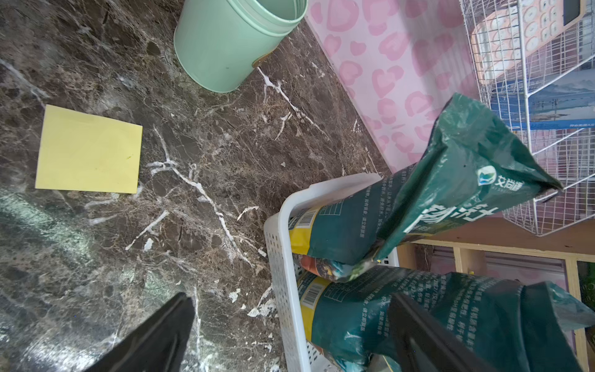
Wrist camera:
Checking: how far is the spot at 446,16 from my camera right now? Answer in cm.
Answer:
approx. 38.0 centimetres
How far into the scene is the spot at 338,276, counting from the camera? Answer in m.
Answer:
approx. 0.242 metres
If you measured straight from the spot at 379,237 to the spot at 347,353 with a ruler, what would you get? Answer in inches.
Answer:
approx. 5.4 inches
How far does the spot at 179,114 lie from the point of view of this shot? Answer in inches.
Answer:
approx. 11.1 inches
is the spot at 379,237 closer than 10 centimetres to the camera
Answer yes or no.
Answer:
no
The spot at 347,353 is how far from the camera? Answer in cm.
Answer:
approx. 23.1 centimetres
